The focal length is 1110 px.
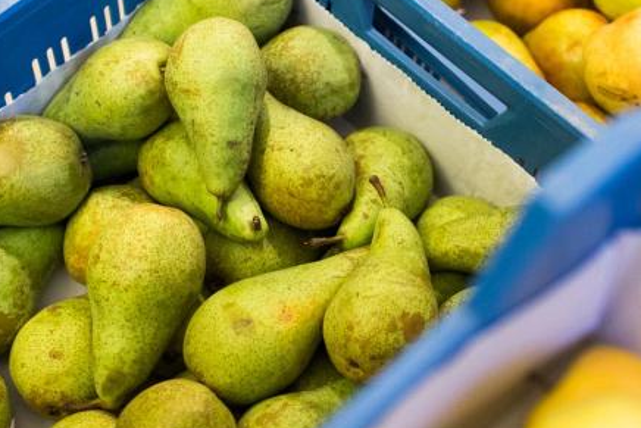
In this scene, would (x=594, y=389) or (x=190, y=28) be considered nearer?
(x=594, y=389)

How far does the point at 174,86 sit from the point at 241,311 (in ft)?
0.83

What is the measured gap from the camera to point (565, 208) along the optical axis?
0.56 m

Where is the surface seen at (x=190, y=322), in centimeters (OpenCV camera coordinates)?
(-13, 11, 115)

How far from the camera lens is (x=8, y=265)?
1209 millimetres

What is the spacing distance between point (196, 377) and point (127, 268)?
130 millimetres

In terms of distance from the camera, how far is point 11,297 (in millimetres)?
1202

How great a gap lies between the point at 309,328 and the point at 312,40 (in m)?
0.36

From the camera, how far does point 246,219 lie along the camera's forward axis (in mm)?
1182

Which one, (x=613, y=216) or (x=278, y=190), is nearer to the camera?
(x=613, y=216)

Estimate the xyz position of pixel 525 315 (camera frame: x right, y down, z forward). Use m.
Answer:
(0.12, 0.06, 0.63)

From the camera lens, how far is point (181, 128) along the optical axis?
1251mm

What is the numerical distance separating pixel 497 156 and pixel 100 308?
1.55ft

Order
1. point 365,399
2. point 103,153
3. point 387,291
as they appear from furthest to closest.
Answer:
1. point 103,153
2. point 387,291
3. point 365,399

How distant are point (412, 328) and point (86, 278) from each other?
14.8 inches

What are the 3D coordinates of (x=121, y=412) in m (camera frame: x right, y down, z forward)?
(-0.20, 0.20, 1.13)

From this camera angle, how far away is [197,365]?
112 cm

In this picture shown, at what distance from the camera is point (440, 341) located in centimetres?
61

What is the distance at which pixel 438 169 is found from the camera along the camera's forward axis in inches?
53.7

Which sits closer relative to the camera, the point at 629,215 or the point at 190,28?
the point at 629,215

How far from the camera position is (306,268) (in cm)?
117

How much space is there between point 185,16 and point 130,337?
1.32 feet

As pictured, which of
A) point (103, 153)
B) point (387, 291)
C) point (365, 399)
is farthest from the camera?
point (103, 153)
